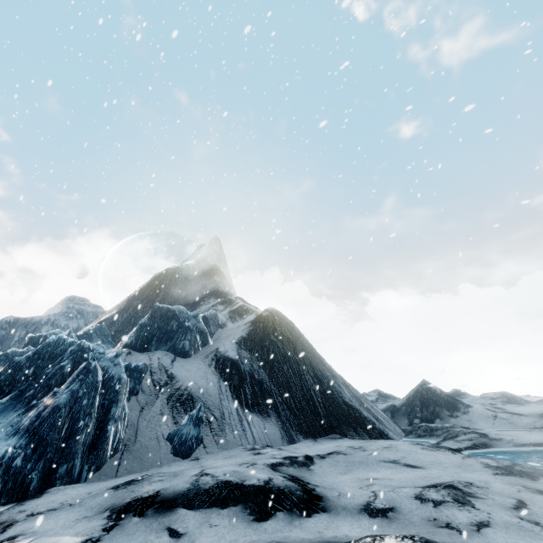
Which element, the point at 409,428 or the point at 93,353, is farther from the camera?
the point at 409,428

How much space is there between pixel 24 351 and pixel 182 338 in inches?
585

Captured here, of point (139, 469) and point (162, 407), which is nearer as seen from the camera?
point (139, 469)

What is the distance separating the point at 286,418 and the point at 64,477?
1047cm

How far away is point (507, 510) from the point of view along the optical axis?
5449 millimetres

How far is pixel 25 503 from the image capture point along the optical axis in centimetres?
743

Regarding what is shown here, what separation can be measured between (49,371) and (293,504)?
506 inches

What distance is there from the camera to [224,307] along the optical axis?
31.2m

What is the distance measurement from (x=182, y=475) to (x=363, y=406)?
15.7 m

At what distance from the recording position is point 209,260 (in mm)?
48438

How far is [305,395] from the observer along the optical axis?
18031mm

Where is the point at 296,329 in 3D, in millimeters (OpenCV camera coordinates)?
(2321, 5388, 25172)

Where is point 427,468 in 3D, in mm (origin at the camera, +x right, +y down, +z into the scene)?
(5080, 6437, 8859)

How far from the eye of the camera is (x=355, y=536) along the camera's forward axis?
4.91 m

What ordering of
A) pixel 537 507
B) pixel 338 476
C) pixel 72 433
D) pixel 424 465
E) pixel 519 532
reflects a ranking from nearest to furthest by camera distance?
pixel 519 532, pixel 537 507, pixel 338 476, pixel 424 465, pixel 72 433

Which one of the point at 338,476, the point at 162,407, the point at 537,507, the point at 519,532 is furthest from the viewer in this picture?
the point at 162,407

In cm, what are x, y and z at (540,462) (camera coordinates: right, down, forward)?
(1105, 785, 1114)

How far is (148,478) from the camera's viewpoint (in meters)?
7.82

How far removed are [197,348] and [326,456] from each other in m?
12.5

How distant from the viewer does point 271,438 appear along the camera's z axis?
13.9 metres

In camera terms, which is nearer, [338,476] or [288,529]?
[288,529]

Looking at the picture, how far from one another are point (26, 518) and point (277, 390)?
1300cm

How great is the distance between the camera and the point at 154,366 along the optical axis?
17.2m
